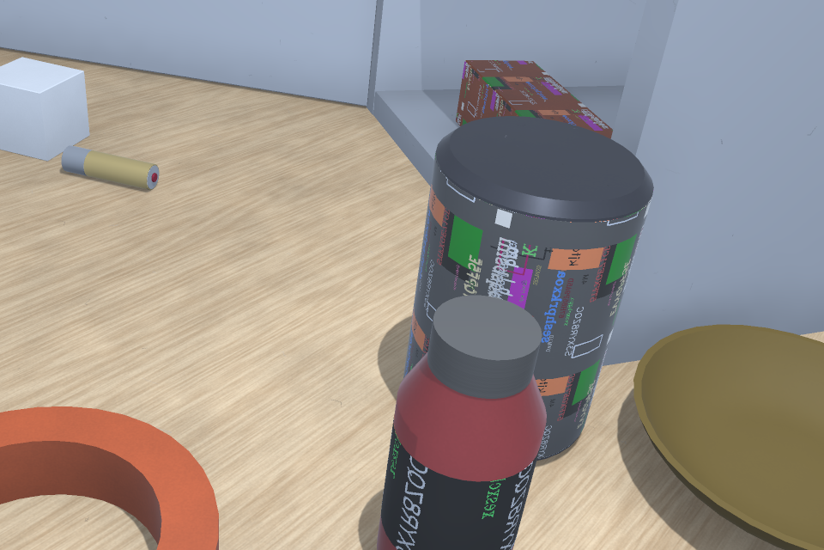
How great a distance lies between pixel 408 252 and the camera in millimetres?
442

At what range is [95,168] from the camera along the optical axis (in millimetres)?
461

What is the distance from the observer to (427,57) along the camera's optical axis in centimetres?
58.2

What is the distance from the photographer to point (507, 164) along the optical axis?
28.0cm

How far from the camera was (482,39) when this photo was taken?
0.590 meters

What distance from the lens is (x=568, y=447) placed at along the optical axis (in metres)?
0.327

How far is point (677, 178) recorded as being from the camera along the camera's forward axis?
13.16 inches

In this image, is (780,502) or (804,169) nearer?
(780,502)

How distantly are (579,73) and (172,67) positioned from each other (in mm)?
290

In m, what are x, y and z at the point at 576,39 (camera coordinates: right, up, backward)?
(0.117, 0.168, -0.616)

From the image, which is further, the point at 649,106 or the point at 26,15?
the point at 26,15

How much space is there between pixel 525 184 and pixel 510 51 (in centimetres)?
35.8

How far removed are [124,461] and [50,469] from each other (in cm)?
2.9

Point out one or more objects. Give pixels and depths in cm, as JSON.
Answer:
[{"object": "bottle", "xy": [465, 431], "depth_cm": 23.2}, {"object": "block", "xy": [41, 108], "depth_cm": 46.3}]

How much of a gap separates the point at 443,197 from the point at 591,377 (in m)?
0.088

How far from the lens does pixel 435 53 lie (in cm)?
58.3

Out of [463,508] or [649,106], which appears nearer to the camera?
[463,508]

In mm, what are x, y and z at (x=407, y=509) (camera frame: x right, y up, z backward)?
(-1, -68, -252)
